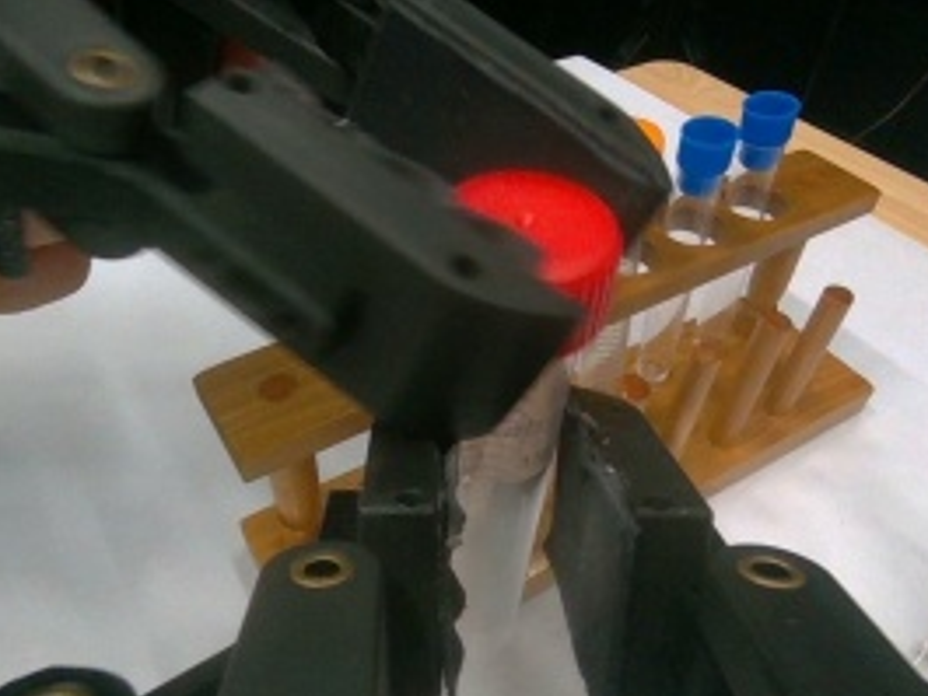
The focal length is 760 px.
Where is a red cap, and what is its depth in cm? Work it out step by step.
Location: (537, 204)
Edges: (512, 172), (609, 310)
Span in the image = sqrt((609 - 512)^2 + (310 - 172)^2) = 169 px
Actual span: about 1.7 cm
Depth = focal length * actual span / span in the image = 760 * 1.7 / 169 = 7.6 cm
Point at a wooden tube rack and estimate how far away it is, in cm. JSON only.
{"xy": [264, 400], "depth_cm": 19.4}
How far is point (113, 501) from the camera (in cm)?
27.8
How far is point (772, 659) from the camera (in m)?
0.07
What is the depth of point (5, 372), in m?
0.32
